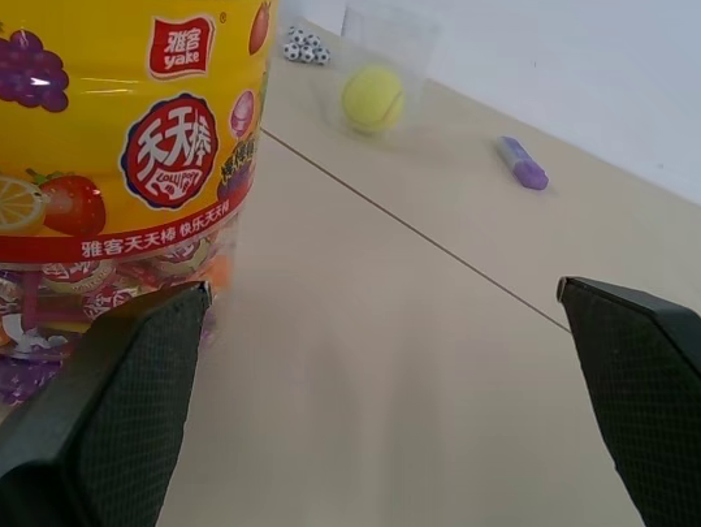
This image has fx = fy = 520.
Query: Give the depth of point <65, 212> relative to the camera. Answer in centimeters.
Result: 11.8 centimeters.
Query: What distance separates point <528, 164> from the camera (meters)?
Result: 0.475 meters.
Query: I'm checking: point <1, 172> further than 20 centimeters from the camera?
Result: No.
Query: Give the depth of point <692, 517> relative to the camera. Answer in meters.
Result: 0.064 meters.
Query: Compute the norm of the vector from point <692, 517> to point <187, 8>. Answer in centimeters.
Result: 12.1 centimeters.
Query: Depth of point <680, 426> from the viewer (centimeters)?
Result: 6.6 centimeters.
